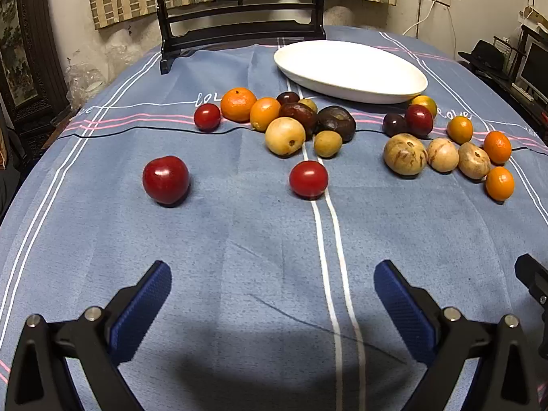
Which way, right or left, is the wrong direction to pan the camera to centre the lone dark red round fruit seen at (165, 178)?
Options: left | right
right
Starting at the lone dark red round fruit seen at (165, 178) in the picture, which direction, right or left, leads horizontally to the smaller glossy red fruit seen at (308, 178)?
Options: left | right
right
